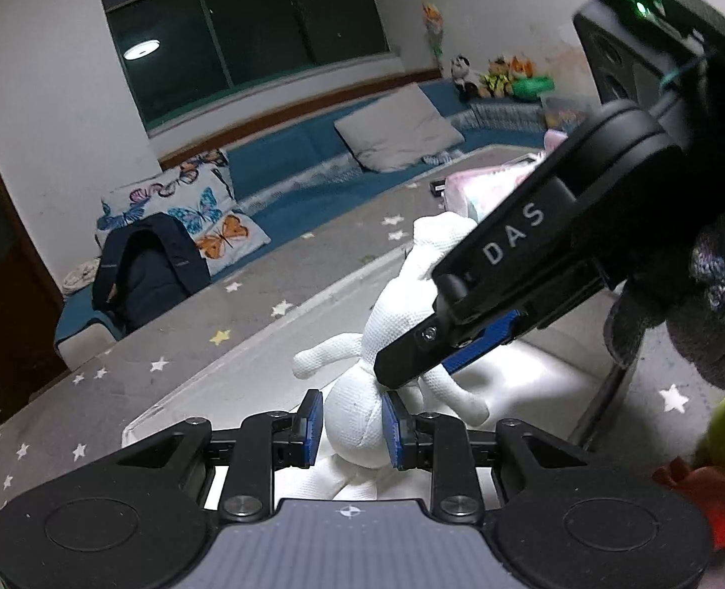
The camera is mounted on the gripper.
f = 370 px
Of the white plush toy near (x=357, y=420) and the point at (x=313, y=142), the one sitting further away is the point at (x=313, y=142).
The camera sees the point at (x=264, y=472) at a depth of 2.8 in.
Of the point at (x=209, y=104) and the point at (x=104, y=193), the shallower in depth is the point at (x=104, y=193).
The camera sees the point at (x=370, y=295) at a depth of 11.3 in.
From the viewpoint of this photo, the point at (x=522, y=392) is 9.1 in away.
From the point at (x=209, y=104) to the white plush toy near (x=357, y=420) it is 98.6 in.
